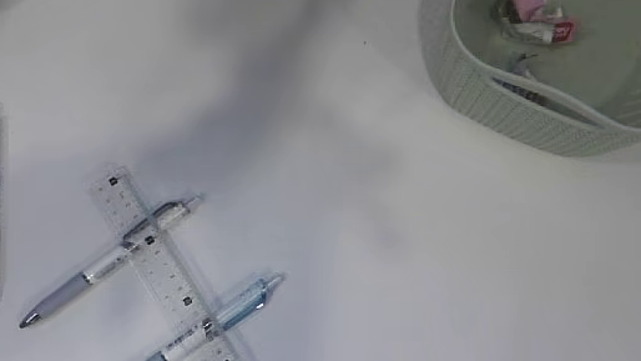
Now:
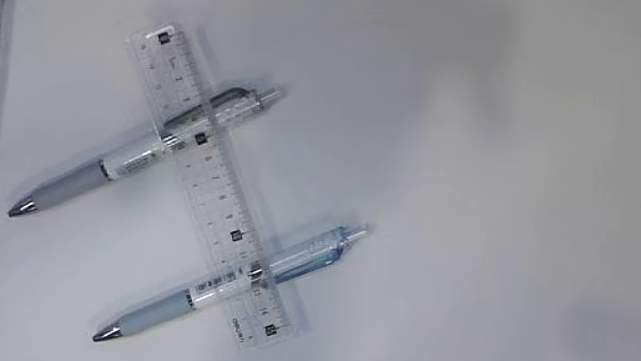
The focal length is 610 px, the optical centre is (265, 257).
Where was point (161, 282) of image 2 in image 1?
[140, 351]
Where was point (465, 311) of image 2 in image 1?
[366, 319]
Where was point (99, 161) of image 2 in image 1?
[81, 273]
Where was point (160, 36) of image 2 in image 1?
[110, 181]
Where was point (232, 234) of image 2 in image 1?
[184, 300]
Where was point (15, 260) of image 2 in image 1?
[28, 360]
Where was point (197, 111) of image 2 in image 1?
[144, 223]
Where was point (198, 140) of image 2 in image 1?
[148, 241]
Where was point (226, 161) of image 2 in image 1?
[170, 251]
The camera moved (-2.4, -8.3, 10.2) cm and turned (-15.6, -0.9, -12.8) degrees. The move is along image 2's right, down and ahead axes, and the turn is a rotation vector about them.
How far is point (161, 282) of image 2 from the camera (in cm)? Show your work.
In image 1: (140, 351)
Lens distortion: small
Corrected for the turn = (140, 351) rotated by (15.6, 0.9, 12.8) degrees = (151, 156)
Shift in y = 156 − 282 = -126 px
Pixels from centre = 156 − 257 = -101 px
Depth = (focal length × move down − pixels from centre × move ahead) ÷ shift = (610 × (-8.3) − (-101) × 10.2) ÷ (-126) = (-5063 − (-1030.2)) ÷ (-126) = -4032.8 ÷ (-126) = 32.0 cm
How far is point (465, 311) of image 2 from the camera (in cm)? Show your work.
In image 1: (366, 319)
Lens distortion: small
Corrected for the turn = (366, 319) rotated by (15.6, 0.9, 12.8) degrees = (379, 175)
Shift in y = 175 − 311 = -136 px
Pixels from centre = 175 − 257 = -82 px
Depth = (focal length × move down − pixels from centre × move ahead) ÷ shift = (610 × (-8.3) − (-82) × 10.2) ÷ (-136) = (-5063 − (-836.4)) ÷ (-136) = -4226.6 ÷ (-136) = 31.1 cm
